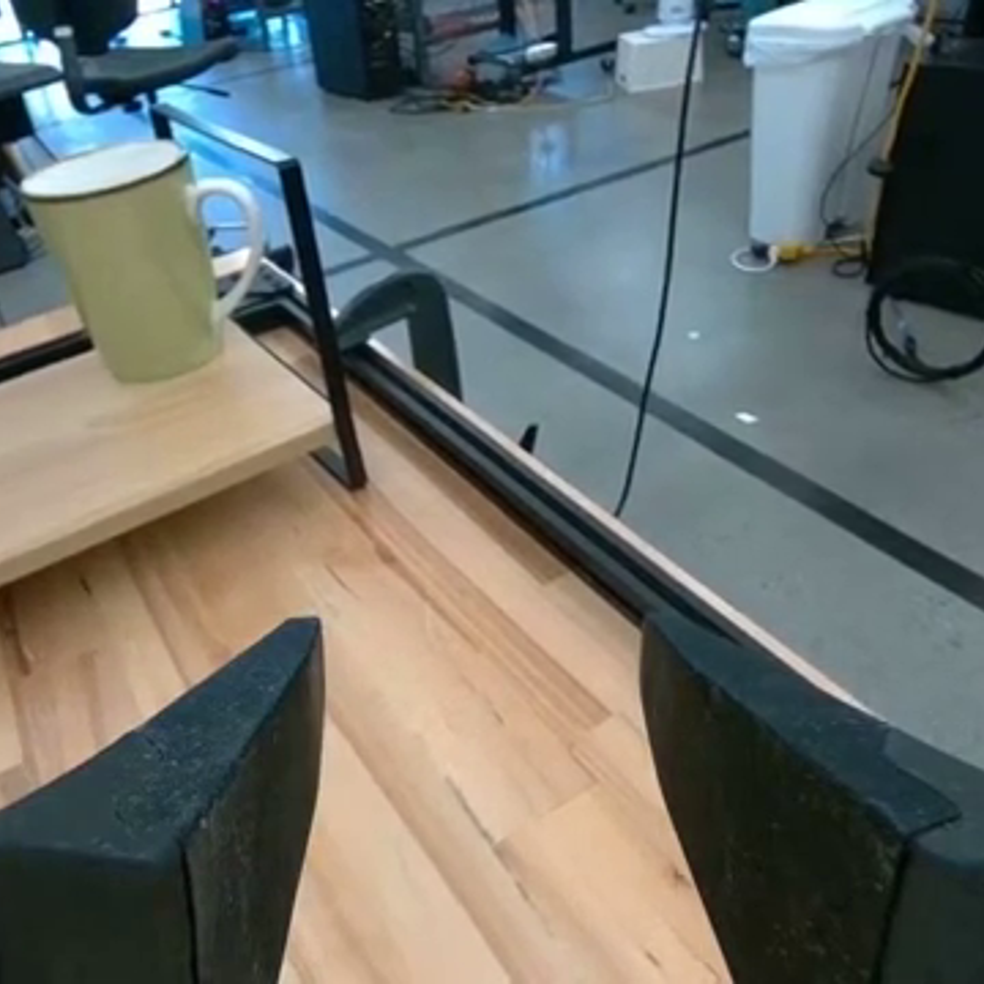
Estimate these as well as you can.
If the hand keeps moving straight where it points, how far until the fingertips are level with the pale yellow mug seen at (x=146, y=261)?
A) 13.4 cm
B) 23.2 cm
C) 40.0 cm
C
Should the hand be moved left or right to match up with the pale yellow mug seen at (x=146, y=261)?
A) right
B) left
B
Relative to the claw's center line in the wrist camera, how far up or down is the pale yellow mug seen at (x=146, y=261)?
Up 0.6 cm
